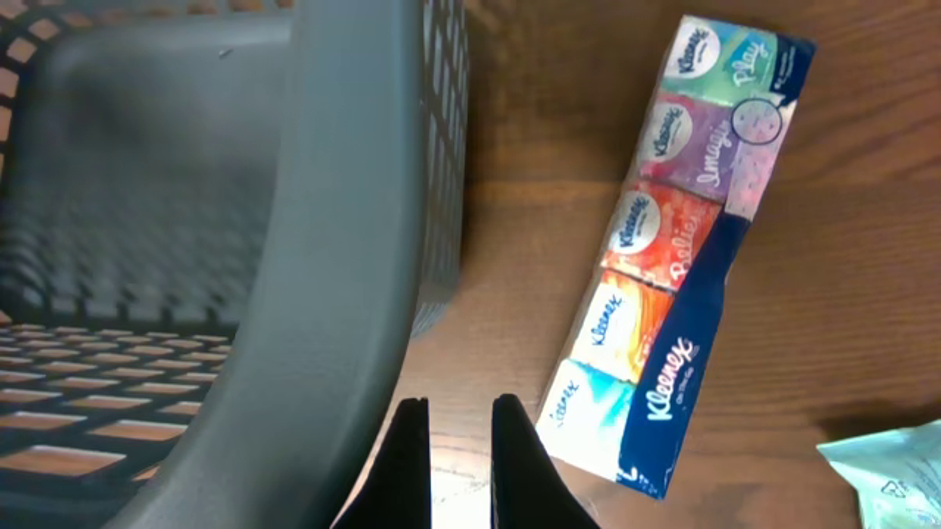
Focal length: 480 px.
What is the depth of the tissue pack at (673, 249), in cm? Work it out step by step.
True size ≈ 6.6 cm
Endpoints: (608, 228), (728, 268)
Size in pixels = √((728 − 608)² + (268 − 228)²) = 126 px
Distance = focal length × true size / size in pixels = 480 × 6.6 / 126 = 25.1 cm
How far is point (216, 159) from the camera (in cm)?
34.7
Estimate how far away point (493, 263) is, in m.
0.334
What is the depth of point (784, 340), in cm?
29.4
